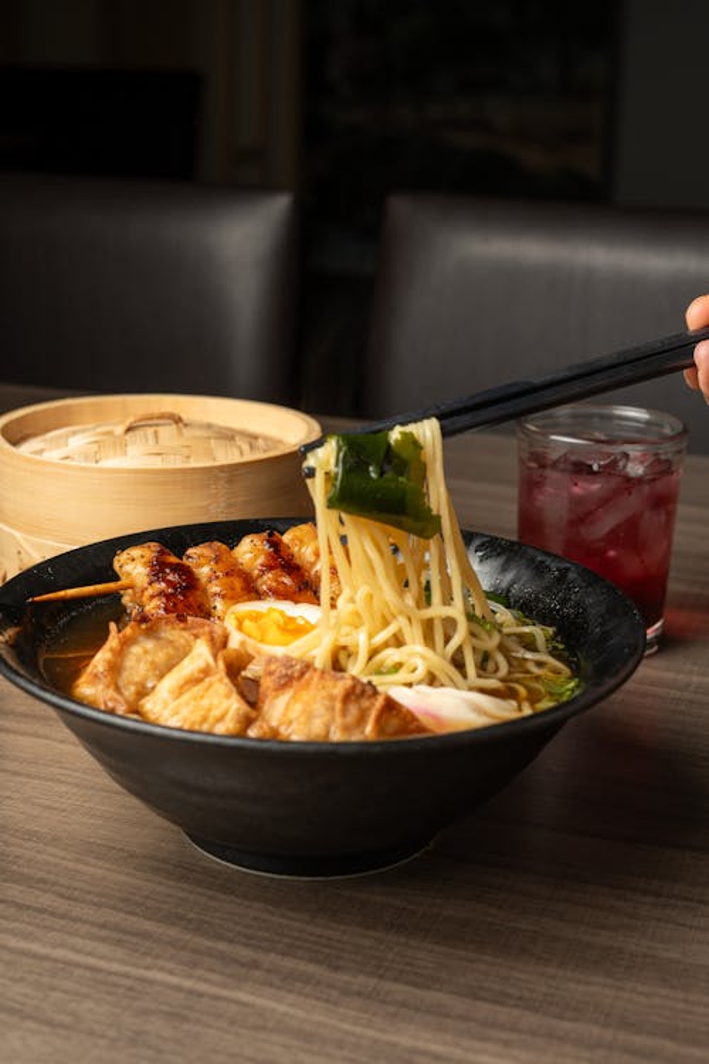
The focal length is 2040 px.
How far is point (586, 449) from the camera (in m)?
0.89
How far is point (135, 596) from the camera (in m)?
0.80
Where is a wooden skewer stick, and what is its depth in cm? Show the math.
Position in the image: (84, 592)
Edges: (27, 600), (132, 585)
Apparent span = sqrt((132 - 27)**2 + (600 - 585)**2) = 106 px
Actual span ~ 4.1 cm
Depth = focal length * actual span / apparent span = 2040 * 4.1 / 106 = 78.9 cm
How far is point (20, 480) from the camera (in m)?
0.89
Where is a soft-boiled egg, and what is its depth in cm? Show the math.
Position in the image: (270, 624)
Edges: (229, 629), (319, 617)
Apparent span = sqrt((319 - 229)**2 + (629 - 617)**2) = 91 px
Actual span ~ 3.5 cm
Depth = focal length * actual span / apparent span = 2040 * 3.5 / 91 = 78.5 cm
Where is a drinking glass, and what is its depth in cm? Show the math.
Position in the image: (606, 494)
Edges: (566, 406), (657, 644)
Apparent span = sqrt((657 - 566)**2 + (644 - 406)**2) = 255 px
Actual span ~ 11.3 cm
Depth = focal length * actual span / apparent span = 2040 * 11.3 / 255 = 90.4 cm
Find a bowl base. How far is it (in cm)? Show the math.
Position in the image: (309, 861)
Edges: (190, 841), (417, 856)
Apparent span = sqrt((417 - 190)**2 + (856 - 841)**2) = 227 px
Actual span ~ 8.0 cm
Depth = focal length * actual span / apparent span = 2040 * 8.0 / 227 = 71.9 cm
